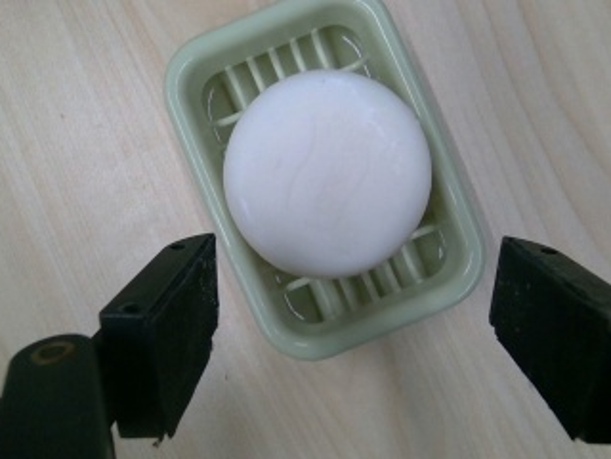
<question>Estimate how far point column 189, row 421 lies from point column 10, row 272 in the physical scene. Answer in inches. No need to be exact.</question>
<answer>4 inches</answer>
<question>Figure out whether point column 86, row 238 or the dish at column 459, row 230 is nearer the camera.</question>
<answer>the dish at column 459, row 230</answer>
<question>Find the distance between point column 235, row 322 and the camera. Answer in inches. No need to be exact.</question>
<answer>7 inches</answer>
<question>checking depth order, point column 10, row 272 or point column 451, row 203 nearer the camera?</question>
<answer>point column 451, row 203</answer>
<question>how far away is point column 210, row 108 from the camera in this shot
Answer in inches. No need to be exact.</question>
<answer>6 inches</answer>
